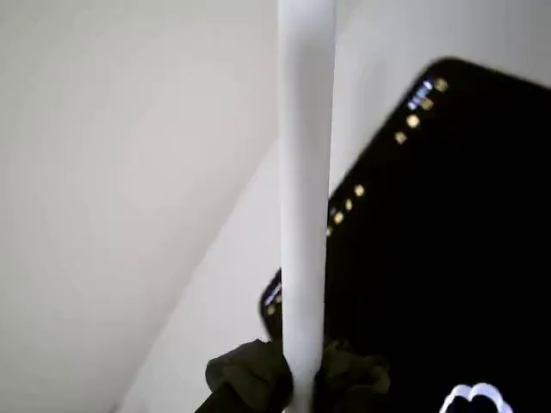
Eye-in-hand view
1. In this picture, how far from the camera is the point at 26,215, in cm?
27.2 centimetres.
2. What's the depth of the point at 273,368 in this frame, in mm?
81 millimetres.
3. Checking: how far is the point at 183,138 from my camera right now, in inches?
10.9 inches.
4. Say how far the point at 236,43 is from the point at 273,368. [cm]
25.4 centimetres.
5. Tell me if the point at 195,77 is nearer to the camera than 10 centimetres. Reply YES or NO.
NO.
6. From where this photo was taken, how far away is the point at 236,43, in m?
0.249 metres.
